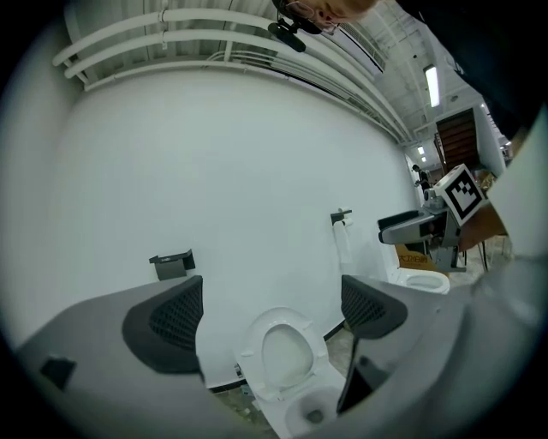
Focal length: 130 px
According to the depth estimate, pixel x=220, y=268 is 24.0 inches from the camera.
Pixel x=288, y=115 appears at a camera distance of 36.1 inches.
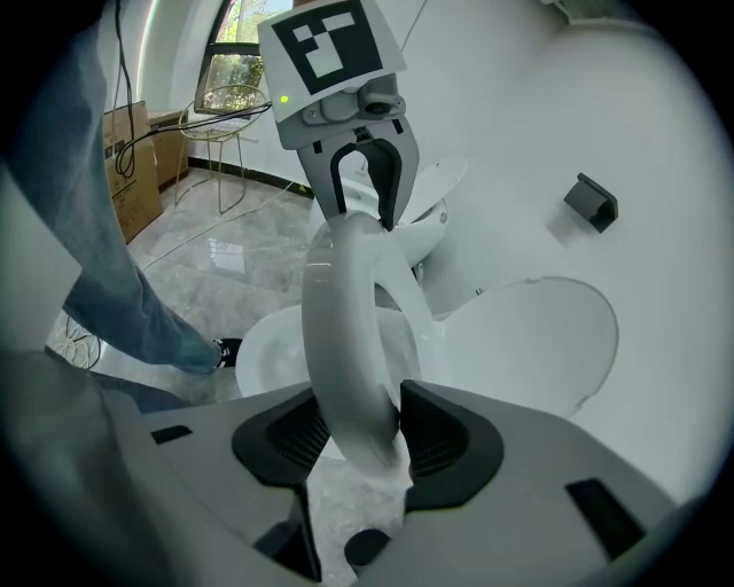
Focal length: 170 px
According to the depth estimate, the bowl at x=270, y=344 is 11.8 inches from the camera.
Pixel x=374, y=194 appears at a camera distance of 35.7 inches.
